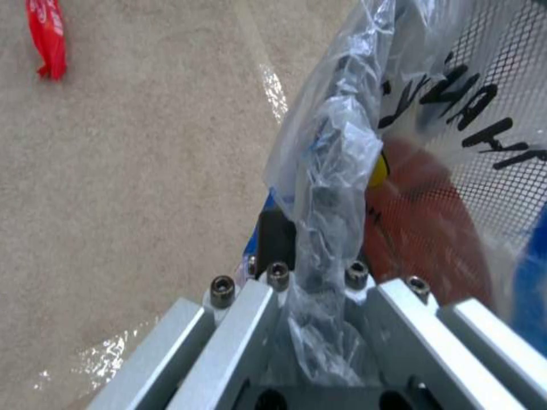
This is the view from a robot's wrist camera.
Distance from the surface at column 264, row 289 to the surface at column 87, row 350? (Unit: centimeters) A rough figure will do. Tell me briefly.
roughly 41 cm
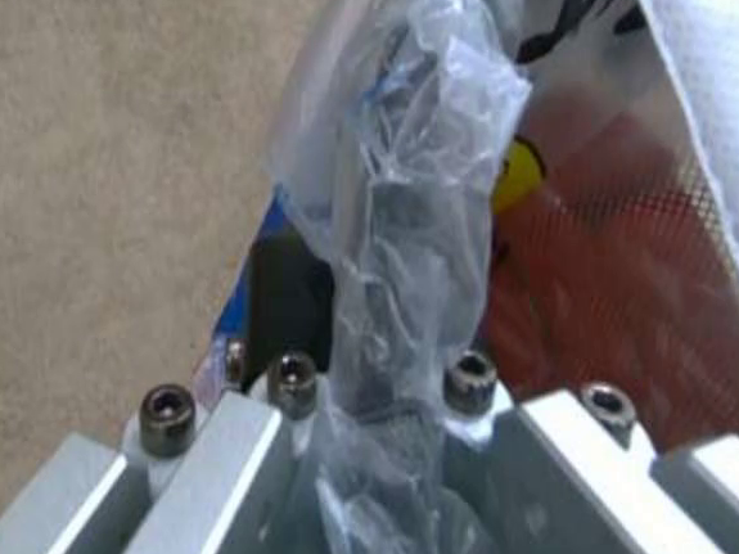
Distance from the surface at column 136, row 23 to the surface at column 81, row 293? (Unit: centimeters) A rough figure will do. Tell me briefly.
roughly 20 cm
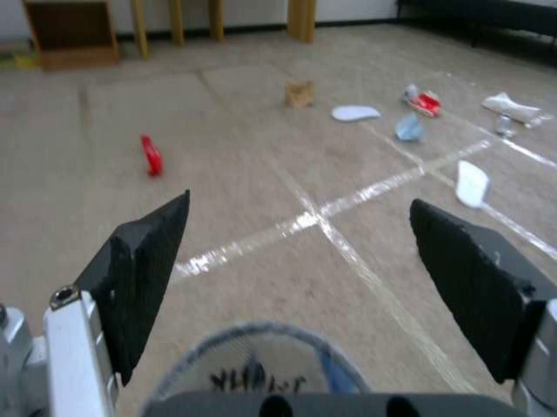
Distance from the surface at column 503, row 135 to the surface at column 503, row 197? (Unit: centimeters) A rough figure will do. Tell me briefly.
roughly 52 cm
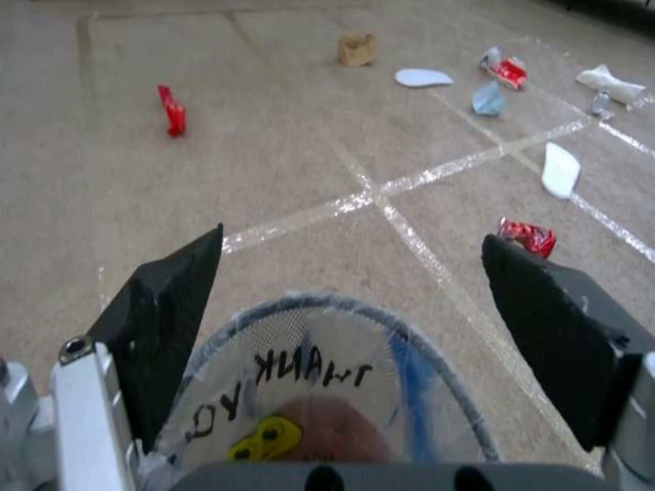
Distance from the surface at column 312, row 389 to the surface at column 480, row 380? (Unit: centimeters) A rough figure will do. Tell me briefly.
roughly 38 cm
